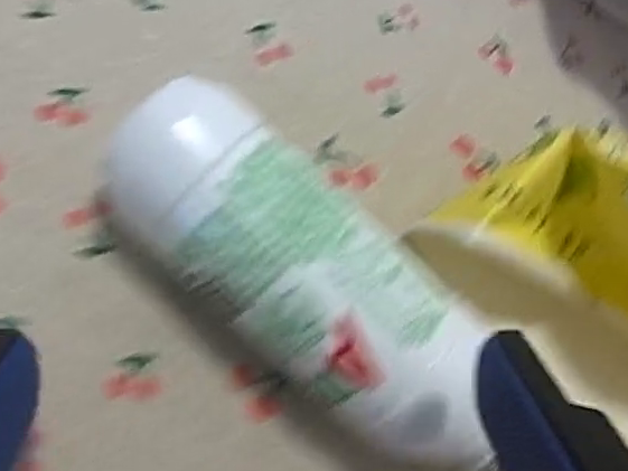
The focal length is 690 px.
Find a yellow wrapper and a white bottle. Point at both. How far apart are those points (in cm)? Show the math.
Yellow wrapper: pixel (597, 244), depth ≈ 17.5 cm
White bottle: pixel (205, 189), depth ≈ 13.8 cm
Difference in the image plane ≈ 10.7 cm
Depth difference = 17.5 − 13.8 = 3.7 cm
Straight-line distance = √(difference in the image plane² + depth difference²) = √(10.7² + 3.7²) = 11.3 cm
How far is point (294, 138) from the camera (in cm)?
18.6
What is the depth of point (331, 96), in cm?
19.6
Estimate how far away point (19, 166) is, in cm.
15.7
